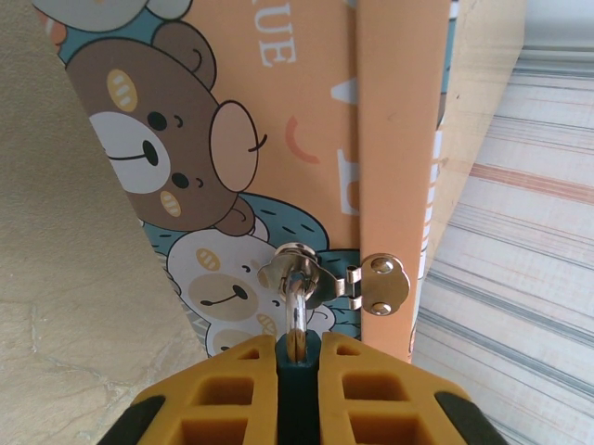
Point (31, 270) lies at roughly 13.5 cm from the camera.
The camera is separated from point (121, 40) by 7.1 cm.
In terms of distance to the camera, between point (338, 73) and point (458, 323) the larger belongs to point (458, 323).
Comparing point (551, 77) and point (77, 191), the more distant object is point (551, 77).
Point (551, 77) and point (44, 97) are 83.6 cm apart.
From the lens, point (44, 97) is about 12.2 cm away.
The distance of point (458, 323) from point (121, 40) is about 69.8 cm.
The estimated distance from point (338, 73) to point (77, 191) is 12.0 cm.
